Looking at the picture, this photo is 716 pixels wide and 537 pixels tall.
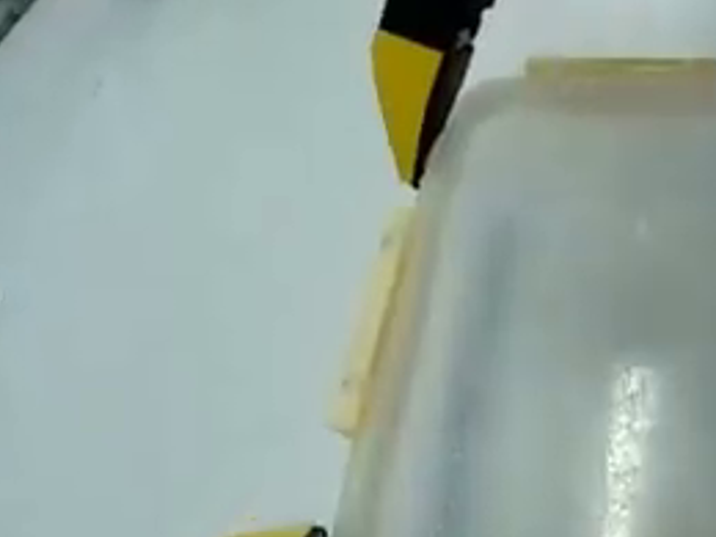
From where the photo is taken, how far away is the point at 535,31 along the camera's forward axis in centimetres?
29.1

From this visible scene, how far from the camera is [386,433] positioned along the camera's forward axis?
19.7 centimetres

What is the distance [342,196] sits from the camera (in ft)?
0.920

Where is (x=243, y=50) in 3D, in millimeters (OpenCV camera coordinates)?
(-92, -152, 403)

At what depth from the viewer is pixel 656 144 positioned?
0.701 feet

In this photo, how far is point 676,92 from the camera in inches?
8.23

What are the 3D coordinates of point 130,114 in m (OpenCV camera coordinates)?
(-0.188, -0.113, 0.428)

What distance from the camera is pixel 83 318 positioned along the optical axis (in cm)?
32.5

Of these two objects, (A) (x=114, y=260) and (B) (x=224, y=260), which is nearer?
(B) (x=224, y=260)

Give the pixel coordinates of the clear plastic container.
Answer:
(601,419)

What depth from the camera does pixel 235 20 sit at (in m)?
0.438

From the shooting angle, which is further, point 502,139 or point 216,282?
point 216,282

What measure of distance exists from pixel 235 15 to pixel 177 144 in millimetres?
143

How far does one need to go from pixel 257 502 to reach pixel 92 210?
0.823ft

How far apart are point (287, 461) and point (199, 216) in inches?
6.00

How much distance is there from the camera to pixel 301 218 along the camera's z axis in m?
0.284

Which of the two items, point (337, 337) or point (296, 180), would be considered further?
point (296, 180)

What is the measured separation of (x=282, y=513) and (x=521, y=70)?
9.22 inches
